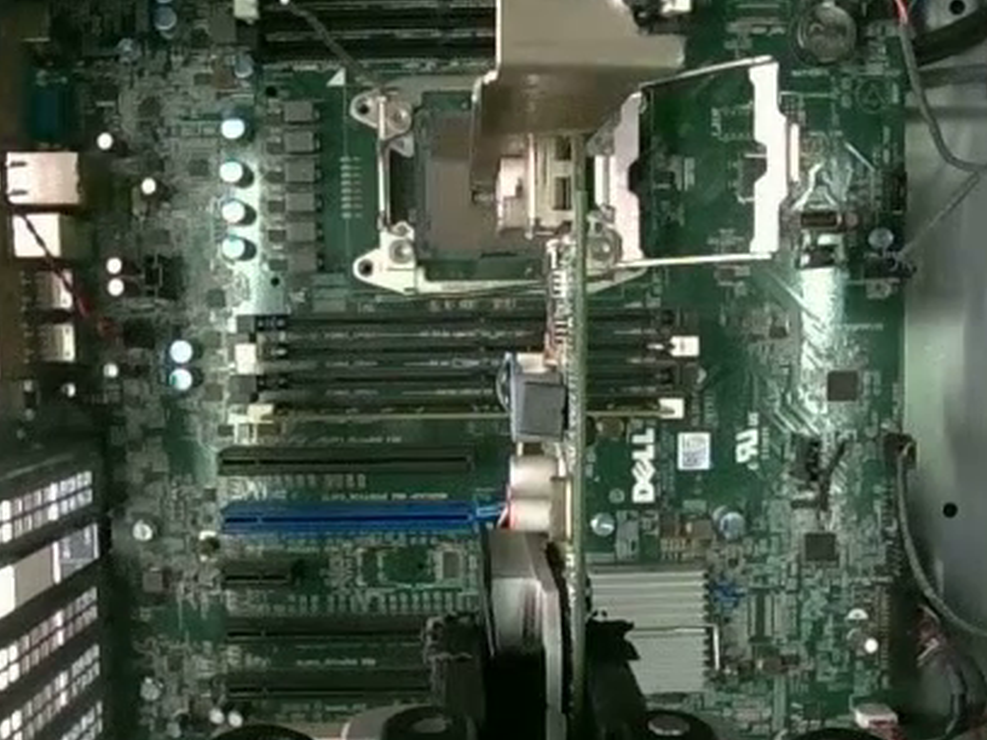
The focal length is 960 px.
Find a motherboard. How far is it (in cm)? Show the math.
Location: (332, 310)
Edges: (36, 348), (897, 331)
Size in pixels = sqrt((897 - 36)**2 + (348 - 331)**2) = 861 px
Actual size ~ 30.0 cm
Depth = focal length * actual size / size in pixels = 960 * 30.0 / 861 = 33.4 cm
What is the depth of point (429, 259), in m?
0.334
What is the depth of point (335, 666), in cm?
34.4
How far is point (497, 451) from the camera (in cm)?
33.9
